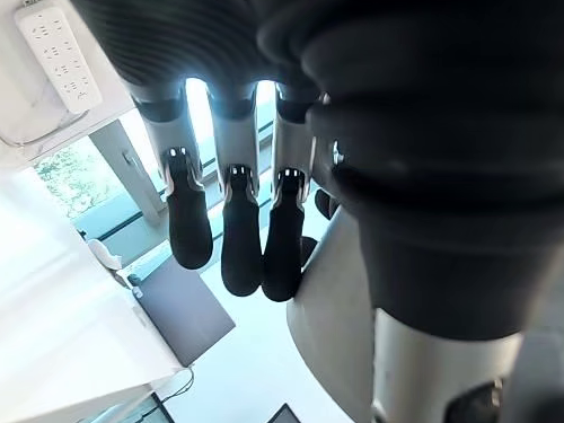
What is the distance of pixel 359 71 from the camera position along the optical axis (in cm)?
5.6

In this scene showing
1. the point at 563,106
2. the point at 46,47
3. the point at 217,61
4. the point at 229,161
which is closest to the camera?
the point at 563,106

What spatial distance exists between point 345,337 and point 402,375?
0.082 feet

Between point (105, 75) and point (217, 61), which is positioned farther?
point (105, 75)

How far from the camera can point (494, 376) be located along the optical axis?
6.7cm

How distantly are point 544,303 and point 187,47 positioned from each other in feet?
0.32

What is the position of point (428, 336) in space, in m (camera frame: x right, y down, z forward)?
(0.029, 0.024, 0.065)

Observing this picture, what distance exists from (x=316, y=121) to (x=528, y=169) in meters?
0.04

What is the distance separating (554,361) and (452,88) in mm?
84

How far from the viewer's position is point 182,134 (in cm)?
12.1

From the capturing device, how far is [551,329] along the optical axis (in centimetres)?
7.8

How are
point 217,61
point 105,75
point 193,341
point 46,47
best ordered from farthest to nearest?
point 193,341, point 105,75, point 46,47, point 217,61

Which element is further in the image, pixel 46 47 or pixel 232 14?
pixel 46 47

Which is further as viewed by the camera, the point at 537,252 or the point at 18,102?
the point at 18,102

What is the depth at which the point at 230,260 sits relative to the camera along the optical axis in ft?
0.41

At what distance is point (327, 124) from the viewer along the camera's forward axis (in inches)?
2.51

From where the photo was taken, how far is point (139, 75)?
0.296 feet

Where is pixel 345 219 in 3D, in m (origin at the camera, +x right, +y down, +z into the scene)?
(0.017, 0.002, 0.092)

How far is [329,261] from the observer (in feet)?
0.33

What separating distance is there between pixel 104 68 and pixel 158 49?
26.64 inches

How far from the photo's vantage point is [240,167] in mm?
132

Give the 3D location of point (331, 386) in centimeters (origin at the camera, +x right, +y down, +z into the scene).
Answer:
(1.4, 5.1, 9.9)

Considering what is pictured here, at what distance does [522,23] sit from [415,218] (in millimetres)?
32
